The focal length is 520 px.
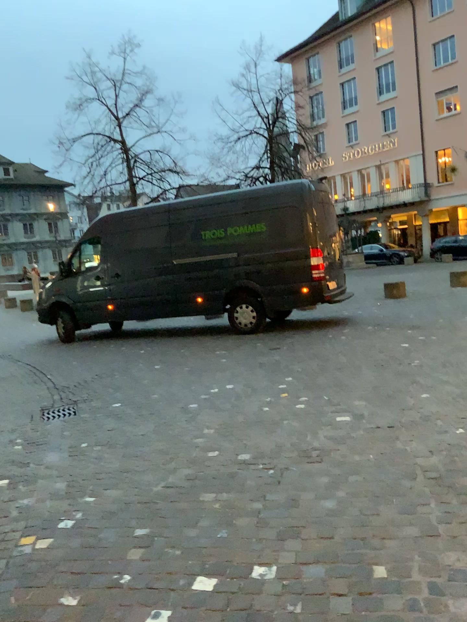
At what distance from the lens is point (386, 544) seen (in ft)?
7.75

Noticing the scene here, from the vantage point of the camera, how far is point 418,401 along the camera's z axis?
440 cm

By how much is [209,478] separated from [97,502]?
71 centimetres

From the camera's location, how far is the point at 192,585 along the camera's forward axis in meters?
2.22

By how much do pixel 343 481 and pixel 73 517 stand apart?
1598mm

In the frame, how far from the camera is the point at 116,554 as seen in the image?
254cm

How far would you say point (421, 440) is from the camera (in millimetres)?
3543

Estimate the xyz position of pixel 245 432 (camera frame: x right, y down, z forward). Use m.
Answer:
(0.11, 1.04, 4.18)

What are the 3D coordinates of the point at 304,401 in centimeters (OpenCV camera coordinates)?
(68, 91, 487)

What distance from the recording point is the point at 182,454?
3.85 m

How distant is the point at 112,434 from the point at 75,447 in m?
0.35

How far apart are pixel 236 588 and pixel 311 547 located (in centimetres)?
44

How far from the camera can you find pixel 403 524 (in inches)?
98.3

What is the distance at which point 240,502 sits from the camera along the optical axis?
2.94 m

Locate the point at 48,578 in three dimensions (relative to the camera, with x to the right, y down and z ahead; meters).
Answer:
(-0.86, 1.28, 2.40)

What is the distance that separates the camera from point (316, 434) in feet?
12.9
